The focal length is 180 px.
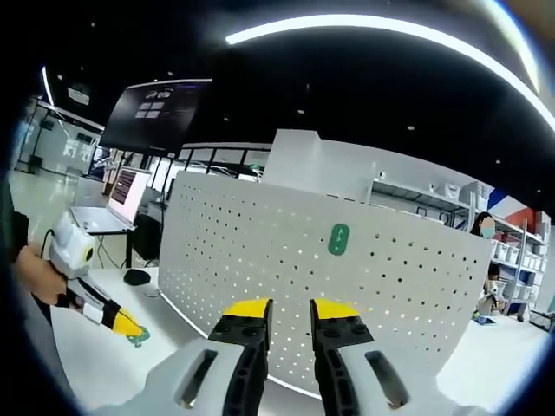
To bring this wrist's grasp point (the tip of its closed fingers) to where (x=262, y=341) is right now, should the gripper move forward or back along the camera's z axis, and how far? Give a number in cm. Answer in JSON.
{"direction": "back", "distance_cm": 6.7}

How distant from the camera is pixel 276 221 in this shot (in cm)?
29.5

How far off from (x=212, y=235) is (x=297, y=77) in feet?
7.63

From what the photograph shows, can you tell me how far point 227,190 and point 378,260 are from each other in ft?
0.96

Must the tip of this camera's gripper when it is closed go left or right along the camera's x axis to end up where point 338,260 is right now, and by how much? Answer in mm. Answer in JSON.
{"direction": "right", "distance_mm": 62}

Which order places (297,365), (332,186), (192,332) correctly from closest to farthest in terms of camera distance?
1. (297,365)
2. (192,332)
3. (332,186)

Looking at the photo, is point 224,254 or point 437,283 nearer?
point 437,283

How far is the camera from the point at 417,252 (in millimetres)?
205

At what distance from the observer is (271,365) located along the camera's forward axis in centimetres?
26.1

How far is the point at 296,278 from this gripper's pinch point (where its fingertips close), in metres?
0.15

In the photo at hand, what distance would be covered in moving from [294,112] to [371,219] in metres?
2.81

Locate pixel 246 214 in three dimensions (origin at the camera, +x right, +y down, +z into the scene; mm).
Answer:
(-71, 4, 320)

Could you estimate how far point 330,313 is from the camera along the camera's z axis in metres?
0.08

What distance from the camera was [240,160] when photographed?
165.10 inches

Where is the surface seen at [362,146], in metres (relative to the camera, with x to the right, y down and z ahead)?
(1.228, -1.060, 2.665)

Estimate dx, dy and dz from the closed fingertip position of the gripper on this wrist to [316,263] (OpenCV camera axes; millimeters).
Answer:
(33, 19, 133)

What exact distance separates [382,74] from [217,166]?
4.23 m

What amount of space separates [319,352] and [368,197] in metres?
2.16

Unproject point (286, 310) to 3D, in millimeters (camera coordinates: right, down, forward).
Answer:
(0, 159, 268)

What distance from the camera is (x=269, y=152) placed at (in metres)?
3.83

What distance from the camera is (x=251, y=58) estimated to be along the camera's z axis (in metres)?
1.65

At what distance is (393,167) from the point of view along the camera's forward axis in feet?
8.01

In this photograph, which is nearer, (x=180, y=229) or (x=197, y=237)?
(x=197, y=237)

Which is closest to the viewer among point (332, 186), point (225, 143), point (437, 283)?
point (437, 283)

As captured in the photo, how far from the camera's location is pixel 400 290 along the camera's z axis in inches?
8.14

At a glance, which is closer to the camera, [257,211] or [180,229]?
[257,211]

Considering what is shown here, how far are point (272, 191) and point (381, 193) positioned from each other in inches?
95.76
